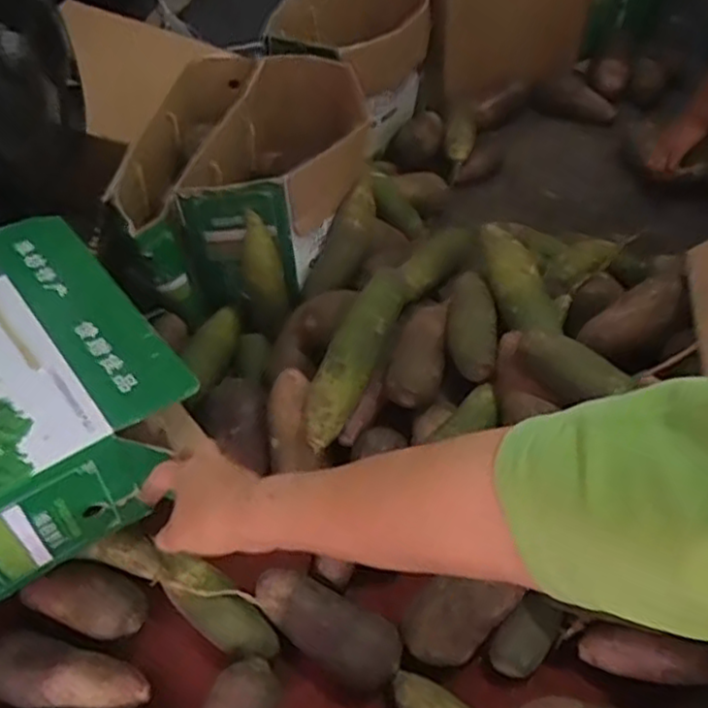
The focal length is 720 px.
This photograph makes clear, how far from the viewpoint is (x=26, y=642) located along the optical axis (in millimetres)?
721

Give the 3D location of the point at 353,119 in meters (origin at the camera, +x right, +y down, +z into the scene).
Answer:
(-0.001, -0.372, 1.140)

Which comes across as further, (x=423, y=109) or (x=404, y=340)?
(x=423, y=109)

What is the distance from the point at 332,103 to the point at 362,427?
22.00 inches

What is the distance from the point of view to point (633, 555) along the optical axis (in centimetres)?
26.5

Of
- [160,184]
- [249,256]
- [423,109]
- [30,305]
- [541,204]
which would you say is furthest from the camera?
[423,109]

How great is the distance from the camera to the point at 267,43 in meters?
1.171

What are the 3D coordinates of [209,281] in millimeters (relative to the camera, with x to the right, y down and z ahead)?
(-205, -102, 1013)

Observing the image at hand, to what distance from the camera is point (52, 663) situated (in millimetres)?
704

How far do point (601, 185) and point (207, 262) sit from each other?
0.772 meters

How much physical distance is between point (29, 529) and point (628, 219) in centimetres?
116.8

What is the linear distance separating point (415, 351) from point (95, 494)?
370 millimetres

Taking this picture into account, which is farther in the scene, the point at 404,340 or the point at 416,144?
the point at 416,144

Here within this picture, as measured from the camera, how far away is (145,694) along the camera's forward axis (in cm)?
70.9

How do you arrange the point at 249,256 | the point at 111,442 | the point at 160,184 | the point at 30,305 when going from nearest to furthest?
1. the point at 111,442
2. the point at 30,305
3. the point at 249,256
4. the point at 160,184

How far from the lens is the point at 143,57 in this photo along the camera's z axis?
142.6cm

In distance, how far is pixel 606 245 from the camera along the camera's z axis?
1.024 m

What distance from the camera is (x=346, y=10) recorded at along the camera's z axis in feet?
4.808

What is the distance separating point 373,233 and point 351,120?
0.256 m

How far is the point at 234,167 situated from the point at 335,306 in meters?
0.352

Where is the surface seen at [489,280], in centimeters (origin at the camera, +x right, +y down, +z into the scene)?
(16.2, -8.8, 85.8)

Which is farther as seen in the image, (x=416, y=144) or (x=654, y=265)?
(x=416, y=144)

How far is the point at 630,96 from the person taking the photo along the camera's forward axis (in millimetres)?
1533
